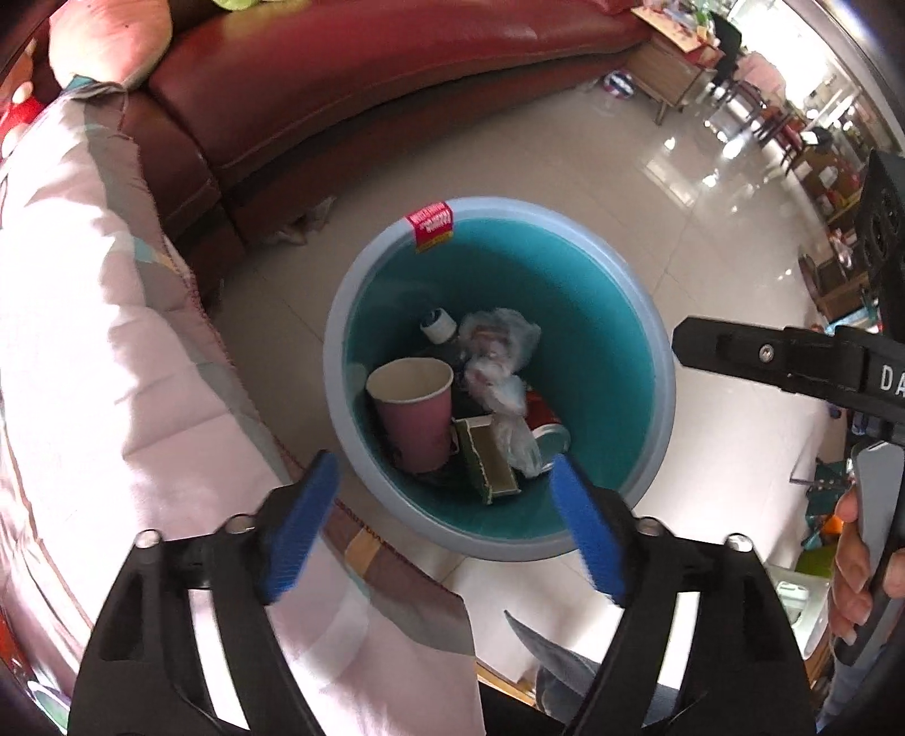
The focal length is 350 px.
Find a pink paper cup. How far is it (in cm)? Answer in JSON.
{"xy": [416, 413], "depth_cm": 26.6}
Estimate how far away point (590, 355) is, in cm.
28.9
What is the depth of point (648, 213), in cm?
87.9
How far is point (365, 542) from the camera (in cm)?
17.0
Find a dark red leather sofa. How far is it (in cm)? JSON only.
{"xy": [351, 85], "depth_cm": 34.7}
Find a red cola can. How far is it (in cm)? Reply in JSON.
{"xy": [542, 422], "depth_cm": 28.1}
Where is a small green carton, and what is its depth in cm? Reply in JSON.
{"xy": [486, 459], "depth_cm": 26.3}
